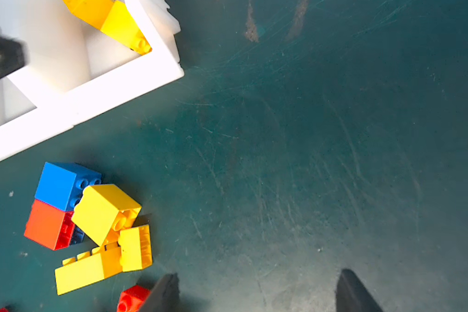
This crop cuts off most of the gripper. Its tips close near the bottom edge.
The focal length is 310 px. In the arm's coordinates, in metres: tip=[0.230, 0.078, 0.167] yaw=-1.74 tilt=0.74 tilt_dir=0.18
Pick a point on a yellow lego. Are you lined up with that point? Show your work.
Yellow lego: at (136, 259)
Spot straight below the gripper: (306, 229)
Error right in the picture ≈ -0.142 m
Error up in the picture ≈ -0.025 m
Picture right, in the arm's axes = (cos(yaw), sin(yaw)) = (cos(-1.74), sin(-1.74)) = (-0.168, -0.986)
Picture up, in the arm's axes = (-sin(yaw), cos(yaw)) = (0.986, -0.168)
Move = error right × picture right + error up × picture up = -0.142 × (-0.168, -0.986) + (-0.025) × (0.986, -0.168) = (-0.001, 0.144) m
Target = tip + move = (0.230, 0.078) + (-0.001, 0.144) = (0.229, 0.222) m
Distance to move = √((-0.001)² + 0.144²) = 0.144 m
Lined up (within 0.02 m)? 0.144 ≥ 0.02, so no
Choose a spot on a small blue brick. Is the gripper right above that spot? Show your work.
Small blue brick: at (65, 178)
Spot straight below the gripper: (306, 229)
Error right in the picture ≈ -0.208 m
Error up in the picture ≈ 0.037 m
Picture right, in the arm's axes = (cos(yaw), sin(yaw)) = (cos(-1.74), sin(-1.74)) = (-0.168, -0.986)
Picture up, in the arm's axes = (-sin(yaw), cos(yaw)) = (0.986, -0.168)
Move = error right × picture right + error up × picture up = -0.208 × (-0.168, -0.986) + 0.037 × (0.986, -0.168) = (0.071, 0.199) m
Target = tip + move = (0.230, 0.078) + (0.071, 0.199) = (0.301, 0.277) m
Distance to move = √(0.071² + 0.199²) = 0.211 m
Lined up (within 0.02 m)? 0.211 ≥ 0.02, so no
